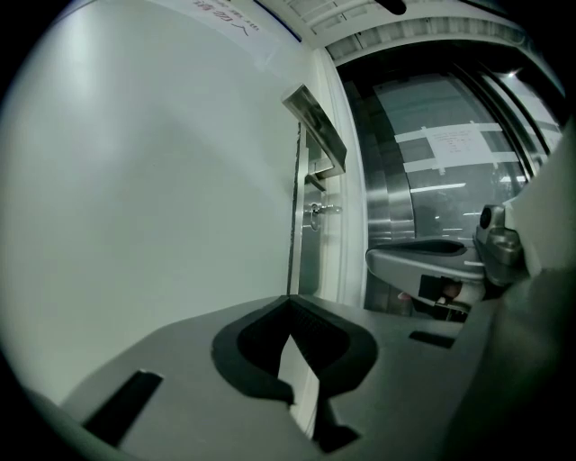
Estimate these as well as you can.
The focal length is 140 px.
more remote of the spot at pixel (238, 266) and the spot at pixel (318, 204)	the spot at pixel (318, 204)
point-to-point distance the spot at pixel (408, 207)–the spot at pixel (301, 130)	53.3 centimeters
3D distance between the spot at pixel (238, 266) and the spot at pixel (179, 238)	5.5 centimeters
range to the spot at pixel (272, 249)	14.8 centimeters
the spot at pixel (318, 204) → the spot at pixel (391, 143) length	68.3 centimeters
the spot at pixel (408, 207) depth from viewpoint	44.6 centimeters
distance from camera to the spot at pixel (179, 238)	8.1 centimeters
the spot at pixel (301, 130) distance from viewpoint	20.4 centimeters
